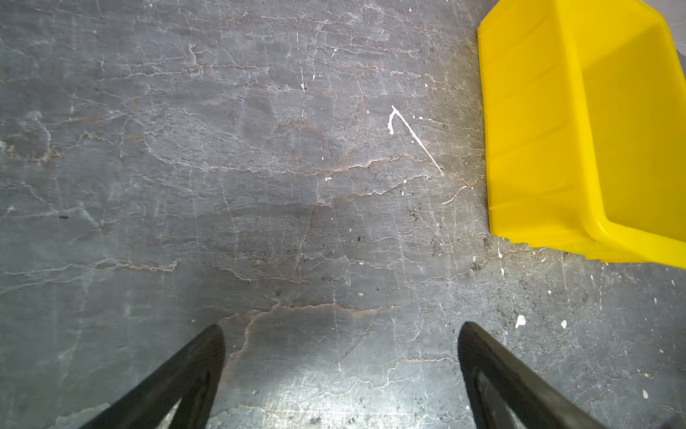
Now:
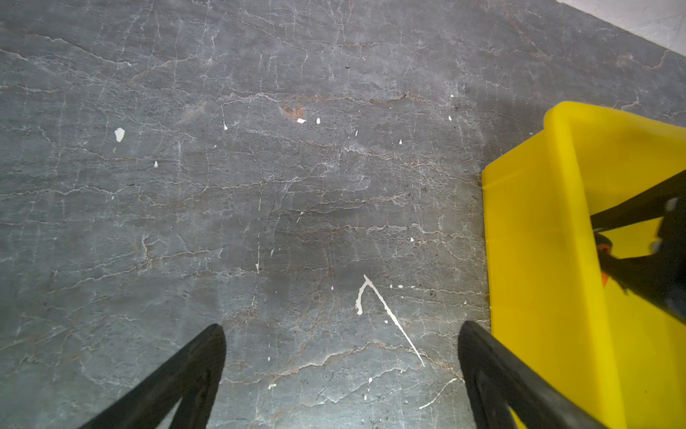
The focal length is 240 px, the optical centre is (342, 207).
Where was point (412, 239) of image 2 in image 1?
[426, 85]
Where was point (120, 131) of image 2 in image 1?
out of view
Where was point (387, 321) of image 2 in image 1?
[413, 141]
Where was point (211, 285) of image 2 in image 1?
[263, 95]
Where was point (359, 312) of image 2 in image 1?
[391, 132]
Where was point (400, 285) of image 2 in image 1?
[420, 117]
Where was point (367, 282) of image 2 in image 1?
[395, 111]
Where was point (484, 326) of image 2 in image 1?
[482, 153]
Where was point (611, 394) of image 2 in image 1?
[585, 124]
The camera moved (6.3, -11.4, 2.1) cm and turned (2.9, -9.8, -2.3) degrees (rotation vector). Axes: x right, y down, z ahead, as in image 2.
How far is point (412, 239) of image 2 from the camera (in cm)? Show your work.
Match in image 1: (426, 85)
Lens distortion: small, but non-square pixels can throw off triangulation
Depth ≈ 18.8 cm
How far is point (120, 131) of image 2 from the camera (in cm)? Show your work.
Match in image 1: out of view, so can't triangulate
Depth ≈ 17.3 cm
